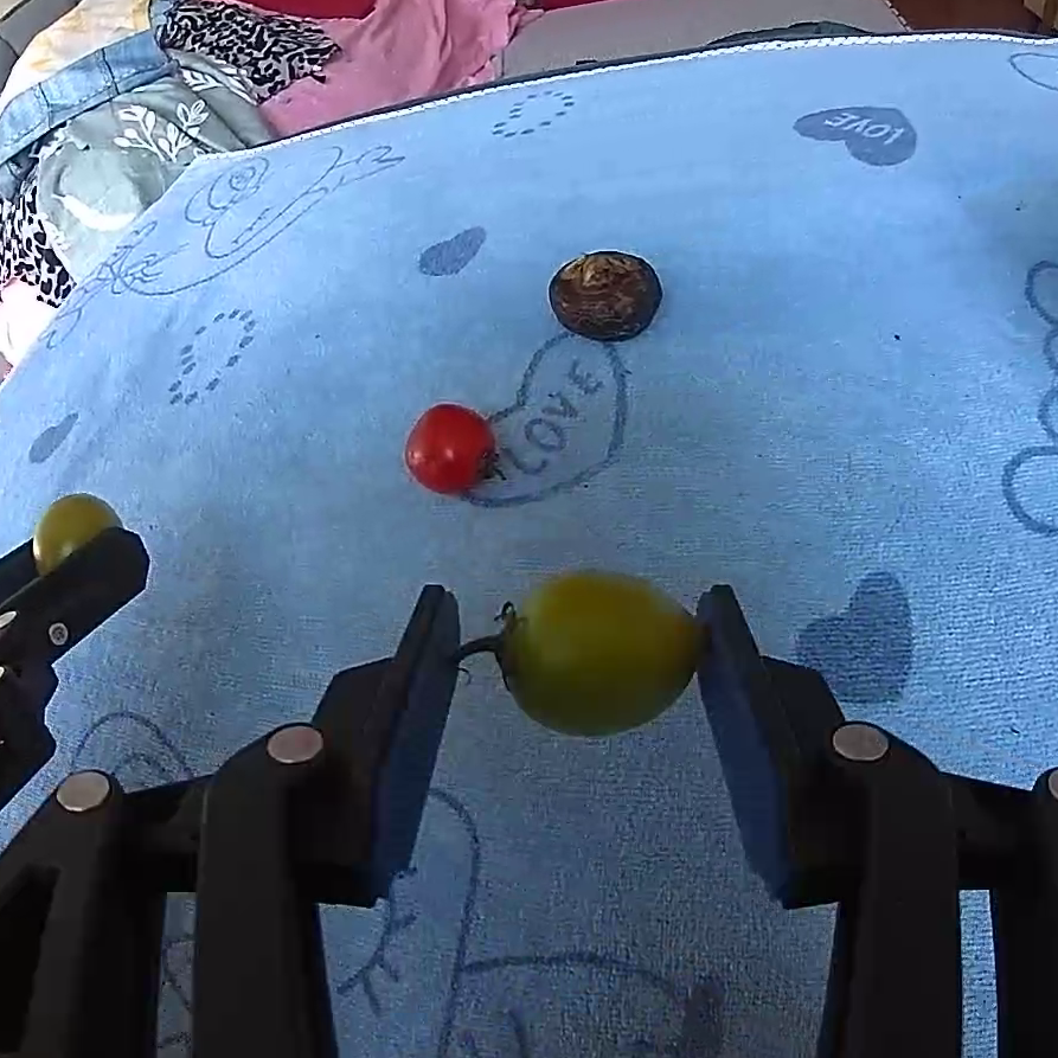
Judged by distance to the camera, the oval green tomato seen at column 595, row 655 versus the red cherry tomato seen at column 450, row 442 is closer.
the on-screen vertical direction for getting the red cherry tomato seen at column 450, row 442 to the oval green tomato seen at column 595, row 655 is down
